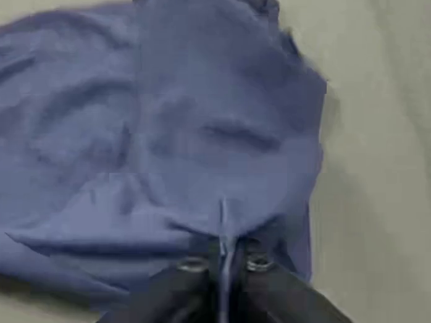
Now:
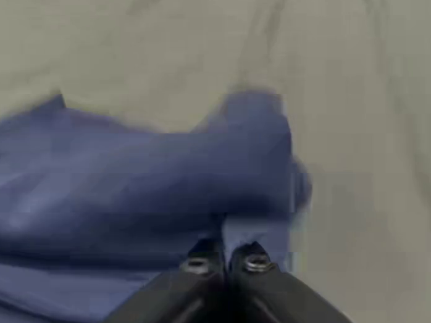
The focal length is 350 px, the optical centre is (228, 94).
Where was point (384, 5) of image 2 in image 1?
[392, 13]
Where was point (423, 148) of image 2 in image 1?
out of view
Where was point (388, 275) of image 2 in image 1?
[409, 294]
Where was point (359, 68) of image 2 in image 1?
[371, 84]
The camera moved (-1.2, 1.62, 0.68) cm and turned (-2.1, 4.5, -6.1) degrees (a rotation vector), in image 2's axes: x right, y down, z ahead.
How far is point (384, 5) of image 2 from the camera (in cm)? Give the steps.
In image 1: (392, 13)
Lens distortion: too large to triangulate
Estimated depth: about 38.4 cm
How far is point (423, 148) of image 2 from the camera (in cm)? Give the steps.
In image 1: out of view, so can't triangulate
Estimated depth: about 23.2 cm
